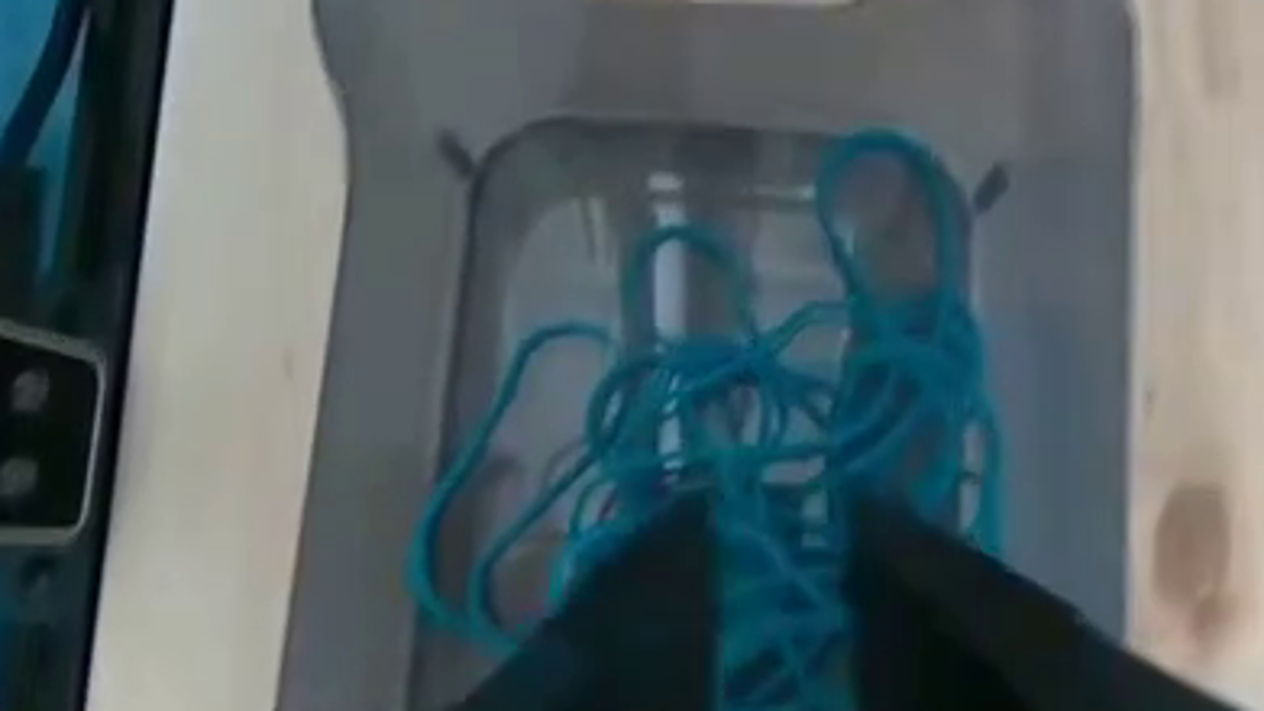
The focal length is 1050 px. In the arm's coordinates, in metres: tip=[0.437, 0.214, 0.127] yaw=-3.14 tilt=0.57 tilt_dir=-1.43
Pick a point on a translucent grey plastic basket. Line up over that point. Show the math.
Translucent grey plastic basket: pixel (577, 114)
Going straight down, the gripper lands at: (790, 554)
Gap right in the image ~ -0.050 m
Gap up in the image ~ 0.103 m
Image right, in the arm's axes = (cos(yaw), sin(yaw)) = (cos(-3.14), sin(-3.14)) = (-1.000, -0.002)
Image up, in the arm's axes = (-sin(yaw), cos(yaw)) = (0.002, -1.000)
Move = gap right * image right + gap up * image up = -0.050 * (-1.000, -0.002) + 0.103 * (0.002, -1.000) = (0.050, -0.103) m
Target = tip + move = (0.437, 0.214) + (0.050, -0.103) = (0.487, 0.111) m
Distance to move = sqrt(0.050**2 + (-0.103)**2) = 0.114 m
Lined up already (within 0.02 m)? 0.114 >= 0.02, so no
